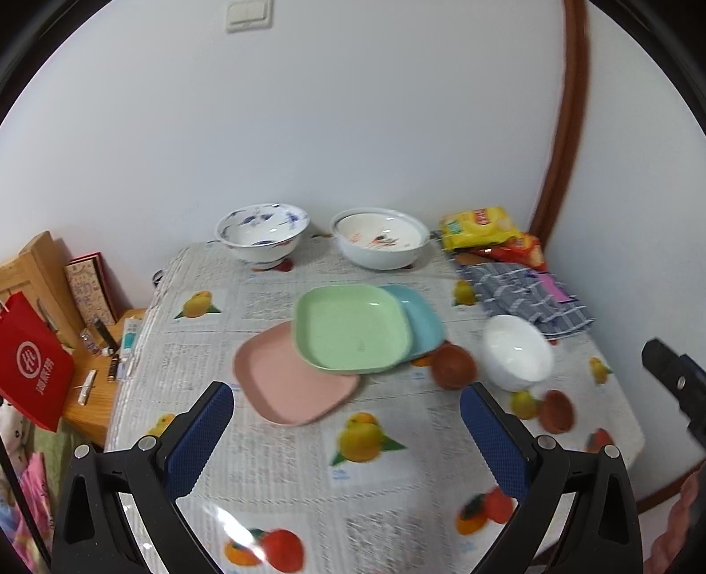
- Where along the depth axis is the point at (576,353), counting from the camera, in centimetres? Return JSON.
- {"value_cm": 39.3}
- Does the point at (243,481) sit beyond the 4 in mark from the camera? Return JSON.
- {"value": true}
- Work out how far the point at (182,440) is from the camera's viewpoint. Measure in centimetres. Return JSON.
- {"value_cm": 6.3}
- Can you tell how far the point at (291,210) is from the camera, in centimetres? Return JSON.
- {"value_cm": 55.0}
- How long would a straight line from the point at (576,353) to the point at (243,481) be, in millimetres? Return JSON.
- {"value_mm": 592}
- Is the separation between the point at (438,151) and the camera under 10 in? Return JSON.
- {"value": false}
